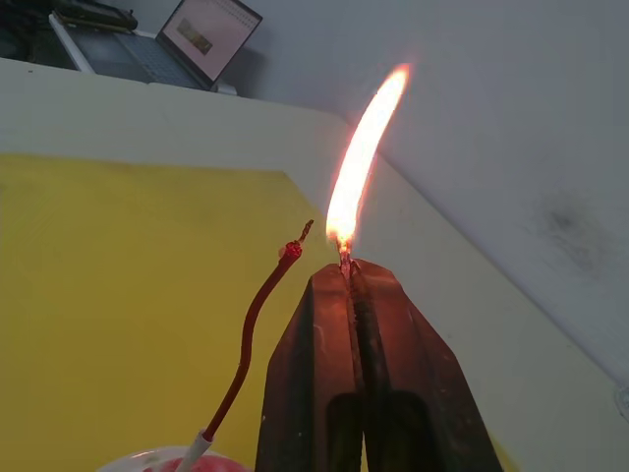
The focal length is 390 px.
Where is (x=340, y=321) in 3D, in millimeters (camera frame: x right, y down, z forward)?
(5, 16, 71)

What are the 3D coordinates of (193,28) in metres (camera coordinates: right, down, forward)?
(-0.322, -0.550, 1.010)

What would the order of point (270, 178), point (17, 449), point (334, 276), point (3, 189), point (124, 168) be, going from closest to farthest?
point (334, 276) < point (17, 449) < point (3, 189) < point (124, 168) < point (270, 178)

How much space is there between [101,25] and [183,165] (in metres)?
0.874

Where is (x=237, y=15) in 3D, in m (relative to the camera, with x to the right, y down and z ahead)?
(-0.190, -0.541, 0.936)

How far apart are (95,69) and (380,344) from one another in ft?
3.119

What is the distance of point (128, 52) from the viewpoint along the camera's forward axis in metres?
0.946

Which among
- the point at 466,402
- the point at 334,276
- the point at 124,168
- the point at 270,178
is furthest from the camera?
the point at 270,178

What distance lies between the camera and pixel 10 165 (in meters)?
0.293

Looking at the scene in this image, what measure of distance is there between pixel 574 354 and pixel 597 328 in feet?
0.199

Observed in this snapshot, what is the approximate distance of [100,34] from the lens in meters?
0.956

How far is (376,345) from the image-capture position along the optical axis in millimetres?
66

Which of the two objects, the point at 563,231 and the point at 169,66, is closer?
the point at 563,231

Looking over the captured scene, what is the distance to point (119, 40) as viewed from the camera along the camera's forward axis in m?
0.982

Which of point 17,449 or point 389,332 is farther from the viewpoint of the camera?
point 17,449

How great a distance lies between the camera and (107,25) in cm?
100.9

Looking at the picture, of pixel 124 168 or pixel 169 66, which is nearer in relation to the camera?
pixel 124 168

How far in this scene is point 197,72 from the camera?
39.18 inches

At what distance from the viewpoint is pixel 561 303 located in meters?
0.539

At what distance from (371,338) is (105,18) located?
1.235m

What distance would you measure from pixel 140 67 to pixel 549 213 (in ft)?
2.987

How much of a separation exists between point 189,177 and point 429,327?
0.359 metres

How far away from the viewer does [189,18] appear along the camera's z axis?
102.0 centimetres
